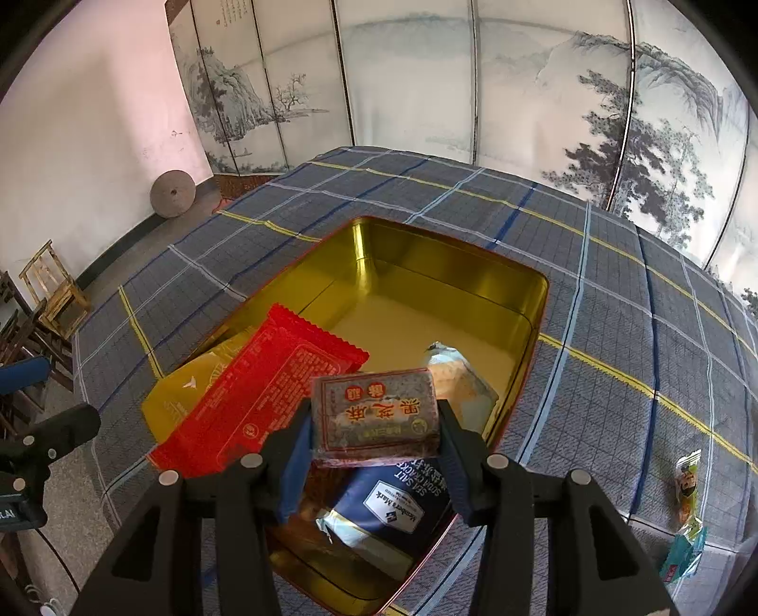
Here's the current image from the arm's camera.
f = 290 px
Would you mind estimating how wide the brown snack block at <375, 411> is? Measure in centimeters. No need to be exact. roughly 5 cm
